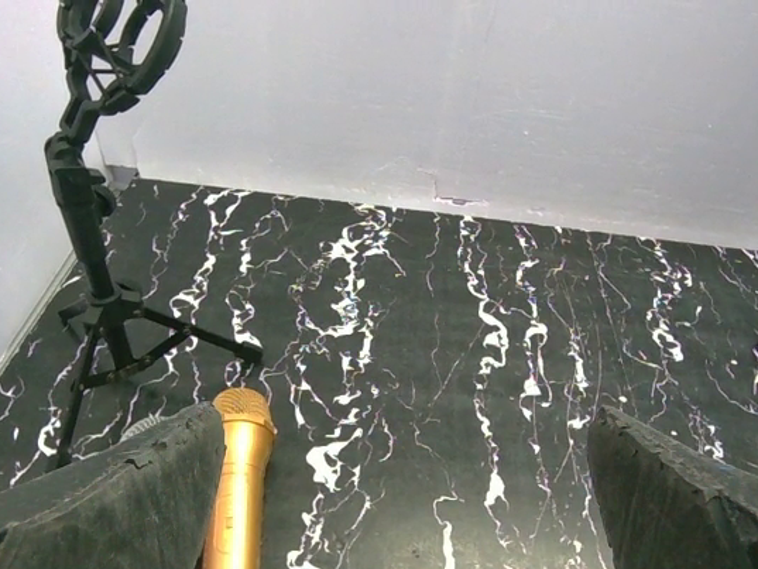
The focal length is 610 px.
Which sideways direction, as seen in the image, moves the gripper toward the black mic mount located at (115, 74)? -> left
Will the fingertips go beyond the black mic mount located at (115, 74) if the gripper is pushed forward 60cm? -> yes
